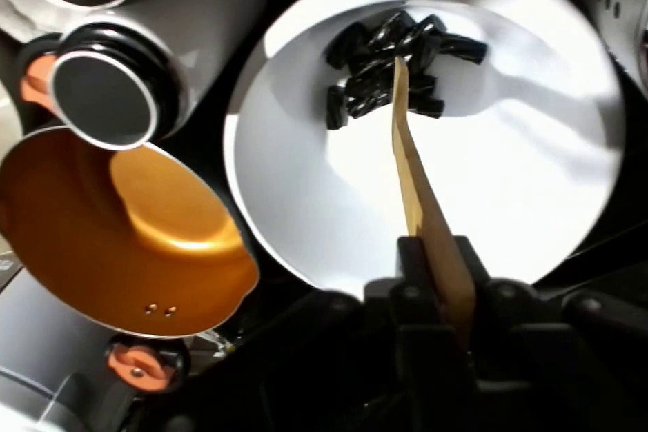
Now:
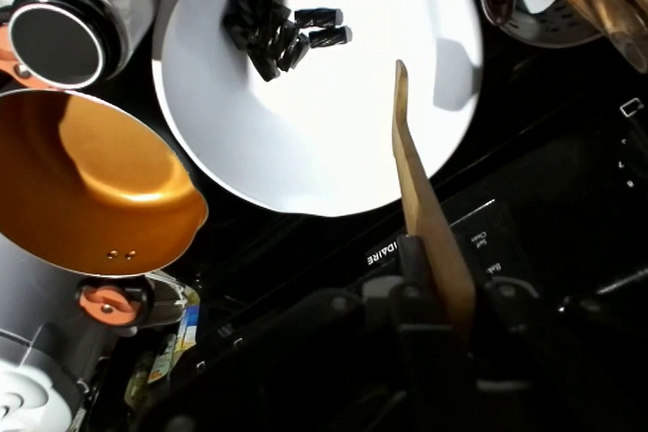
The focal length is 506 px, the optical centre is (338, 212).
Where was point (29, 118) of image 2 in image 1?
[79, 149]
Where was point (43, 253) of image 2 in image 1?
[74, 301]
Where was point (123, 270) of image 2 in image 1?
[160, 329]
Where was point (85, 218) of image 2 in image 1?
[127, 264]
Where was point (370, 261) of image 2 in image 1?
hidden
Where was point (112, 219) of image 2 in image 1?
[154, 267]
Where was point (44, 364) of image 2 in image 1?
[65, 420]
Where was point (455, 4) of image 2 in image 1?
[593, 71]
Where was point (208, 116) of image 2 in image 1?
[272, 173]
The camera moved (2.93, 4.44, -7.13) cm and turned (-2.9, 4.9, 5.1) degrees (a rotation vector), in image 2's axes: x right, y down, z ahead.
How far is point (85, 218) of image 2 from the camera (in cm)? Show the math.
In image 1: (127, 264)
Lens distortion: small
Without the rotation = (127, 264) rotated by (2.9, -4.9, -5.1) degrees = (80, 261)
Parallax in y = 261 - 218 = 43 px
Pixels from centre = 261 - 212 = 49 px
Depth = (focal length * move down - pixels from centre * move ahead) / parallax = (506 * 4.44 - 49 * (-7.13)) / 43 = (2246.64 - (-349.37)) / 43 = 2596.01 / 43 = 60.4 cm
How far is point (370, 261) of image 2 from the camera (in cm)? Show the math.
In image 1: hidden, so can't triangulate
Estimated depth ~ 53.0 cm
